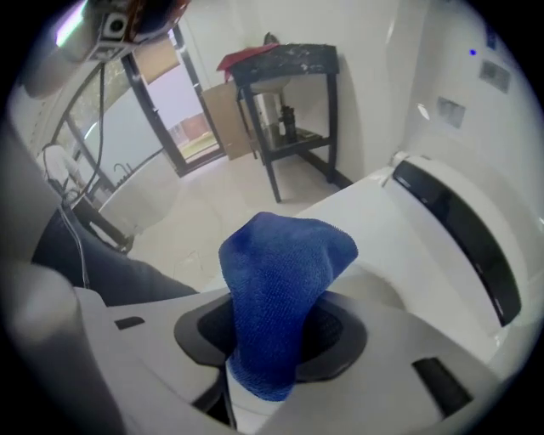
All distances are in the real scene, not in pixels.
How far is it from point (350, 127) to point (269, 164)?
56.9 centimetres

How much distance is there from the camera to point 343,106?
576 mm

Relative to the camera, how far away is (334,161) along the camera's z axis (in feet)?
2.988

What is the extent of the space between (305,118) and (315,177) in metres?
0.546

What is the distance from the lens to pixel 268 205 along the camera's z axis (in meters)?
1.061

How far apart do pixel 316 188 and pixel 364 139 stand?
0.544 metres

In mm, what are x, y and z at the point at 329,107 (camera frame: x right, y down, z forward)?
(352, -688, 617)

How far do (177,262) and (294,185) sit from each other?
123.0cm

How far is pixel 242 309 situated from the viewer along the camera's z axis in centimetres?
6.8

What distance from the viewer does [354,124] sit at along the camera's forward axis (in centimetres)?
58.7

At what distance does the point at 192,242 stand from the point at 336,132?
141.7 cm

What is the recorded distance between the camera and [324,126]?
811mm

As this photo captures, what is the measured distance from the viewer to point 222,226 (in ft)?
3.394

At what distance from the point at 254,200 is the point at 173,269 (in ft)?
3.010

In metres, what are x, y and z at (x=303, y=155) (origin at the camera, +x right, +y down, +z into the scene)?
(0.355, -0.708, 1.370)

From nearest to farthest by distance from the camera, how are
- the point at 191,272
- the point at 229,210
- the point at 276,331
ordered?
the point at 276,331, the point at 191,272, the point at 229,210

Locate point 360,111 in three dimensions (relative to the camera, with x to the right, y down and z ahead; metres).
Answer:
(0.483, -0.582, 0.502)

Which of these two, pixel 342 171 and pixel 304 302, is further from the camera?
pixel 342 171

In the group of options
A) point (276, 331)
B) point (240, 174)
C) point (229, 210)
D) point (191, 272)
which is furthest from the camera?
point (240, 174)

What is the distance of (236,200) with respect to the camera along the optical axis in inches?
47.16

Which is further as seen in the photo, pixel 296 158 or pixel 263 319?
pixel 296 158

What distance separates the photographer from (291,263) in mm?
74
